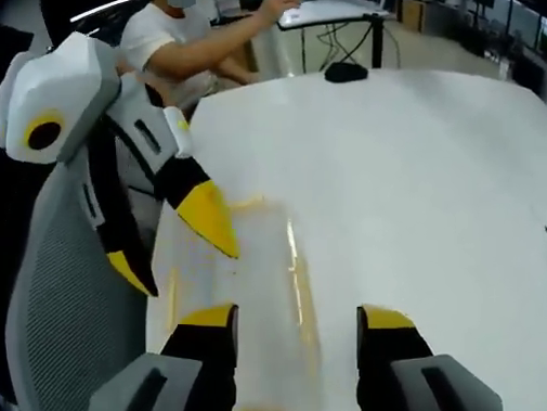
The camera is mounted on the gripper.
point (411, 36) distance to camera ... 260.1 centimeters
point (309, 192) camera distance ... 28.0 centimeters
line length point (282, 234) to point (309, 192) ... 6.5 centimeters
